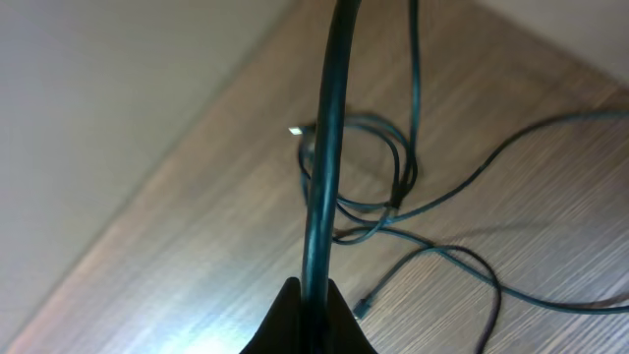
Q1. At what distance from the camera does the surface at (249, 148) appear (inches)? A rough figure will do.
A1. The surface at (249, 148) sits 18in from the camera.

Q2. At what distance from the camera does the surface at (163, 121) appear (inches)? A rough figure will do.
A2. The surface at (163, 121) sits 18in from the camera.

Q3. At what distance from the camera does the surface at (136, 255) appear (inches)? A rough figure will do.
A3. The surface at (136, 255) sits 19in from the camera.

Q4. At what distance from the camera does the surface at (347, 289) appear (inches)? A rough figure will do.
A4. The surface at (347, 289) sits 15in from the camera.

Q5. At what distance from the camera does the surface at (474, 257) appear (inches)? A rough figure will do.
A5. The surface at (474, 257) sits 14in from the camera.

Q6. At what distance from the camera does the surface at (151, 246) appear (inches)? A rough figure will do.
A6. The surface at (151, 246) sits 19in from the camera.

